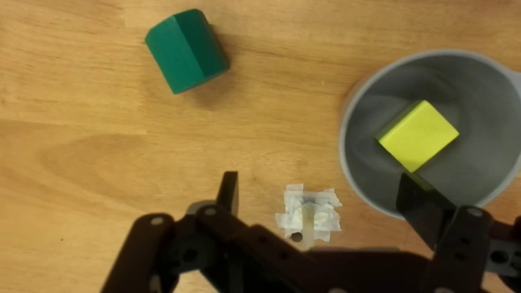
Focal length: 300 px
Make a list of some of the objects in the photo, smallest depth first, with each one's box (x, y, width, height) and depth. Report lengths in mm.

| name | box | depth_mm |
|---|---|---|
| green block | [145, 9, 85, 85] | 169 |
| yellow block | [376, 101, 83, 71] | 177 |

